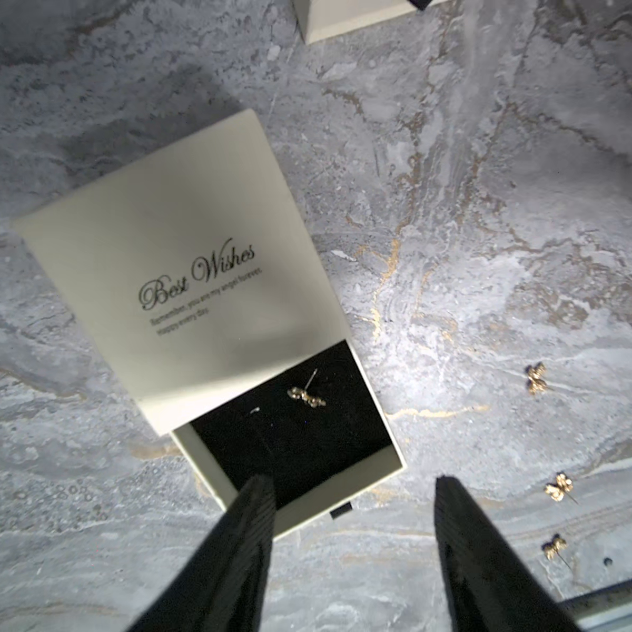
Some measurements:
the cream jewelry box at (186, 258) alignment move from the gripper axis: 5.6 centimeters left, 4.7 centimeters up.
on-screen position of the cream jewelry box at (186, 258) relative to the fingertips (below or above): Above.
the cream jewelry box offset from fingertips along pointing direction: 4.6 centimeters.
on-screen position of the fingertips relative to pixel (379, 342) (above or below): Below.
